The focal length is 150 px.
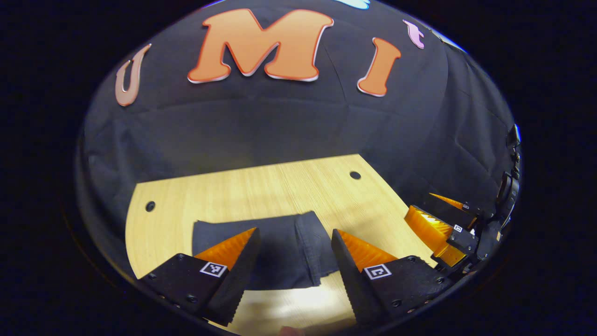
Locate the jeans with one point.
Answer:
(275, 251)

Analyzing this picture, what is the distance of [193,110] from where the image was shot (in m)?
0.249

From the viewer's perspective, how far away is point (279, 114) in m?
0.341

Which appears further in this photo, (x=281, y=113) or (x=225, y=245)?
(x=281, y=113)

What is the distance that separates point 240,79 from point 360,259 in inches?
14.61

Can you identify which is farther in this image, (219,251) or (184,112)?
(184,112)

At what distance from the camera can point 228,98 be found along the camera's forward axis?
0.264m

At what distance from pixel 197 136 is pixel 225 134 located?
0.075 m

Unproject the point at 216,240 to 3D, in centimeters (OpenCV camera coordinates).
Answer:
(-18.1, 17.5, 26.2)

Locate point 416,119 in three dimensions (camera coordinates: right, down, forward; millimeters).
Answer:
(542, -265, 479)

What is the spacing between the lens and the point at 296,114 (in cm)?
35.8

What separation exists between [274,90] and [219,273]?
357mm

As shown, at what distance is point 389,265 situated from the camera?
0.223ft

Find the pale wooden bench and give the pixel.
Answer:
[280, 187]

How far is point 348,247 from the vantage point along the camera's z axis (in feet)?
0.369

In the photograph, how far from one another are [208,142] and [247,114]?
13.1 centimetres

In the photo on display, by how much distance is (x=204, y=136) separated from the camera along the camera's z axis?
0.311 m

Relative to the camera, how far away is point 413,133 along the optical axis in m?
0.536

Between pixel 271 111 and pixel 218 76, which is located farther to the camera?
pixel 271 111
